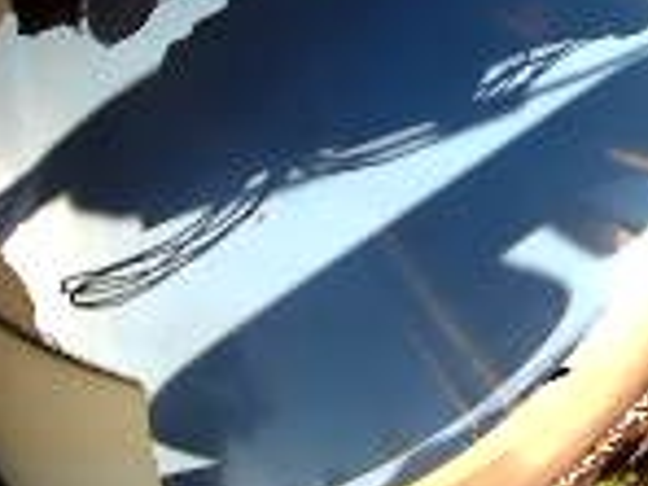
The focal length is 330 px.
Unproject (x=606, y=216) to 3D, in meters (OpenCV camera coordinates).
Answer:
(0.188, -0.007, 0.172)

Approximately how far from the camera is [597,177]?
0.154 meters

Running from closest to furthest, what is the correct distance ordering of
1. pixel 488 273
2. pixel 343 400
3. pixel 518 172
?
pixel 518 172 → pixel 488 273 → pixel 343 400

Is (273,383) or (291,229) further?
(273,383)

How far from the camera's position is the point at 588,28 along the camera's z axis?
107mm

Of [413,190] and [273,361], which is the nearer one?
[413,190]

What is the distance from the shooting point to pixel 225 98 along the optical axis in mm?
115

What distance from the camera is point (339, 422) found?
0.670 feet

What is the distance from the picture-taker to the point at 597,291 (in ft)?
0.684

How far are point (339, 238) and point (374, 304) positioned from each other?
0.131 ft

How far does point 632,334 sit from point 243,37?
2964mm

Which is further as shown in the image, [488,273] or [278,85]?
[488,273]

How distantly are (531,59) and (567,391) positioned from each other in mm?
2540

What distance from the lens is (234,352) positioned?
0.546 feet

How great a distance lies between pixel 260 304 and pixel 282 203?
4.7 cm

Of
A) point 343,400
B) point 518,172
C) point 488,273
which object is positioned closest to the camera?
point 518,172

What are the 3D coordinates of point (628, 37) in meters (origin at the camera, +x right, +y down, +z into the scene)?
(0.169, -0.119, 0.109)

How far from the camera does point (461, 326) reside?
18.5 cm

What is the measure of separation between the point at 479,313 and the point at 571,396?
8.452 feet

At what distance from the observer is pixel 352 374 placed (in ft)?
0.608

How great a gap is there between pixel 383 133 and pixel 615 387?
344.1cm

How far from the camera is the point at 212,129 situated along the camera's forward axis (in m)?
0.120

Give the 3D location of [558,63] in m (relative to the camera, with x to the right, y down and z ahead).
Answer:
(0.108, -0.087, 0.117)
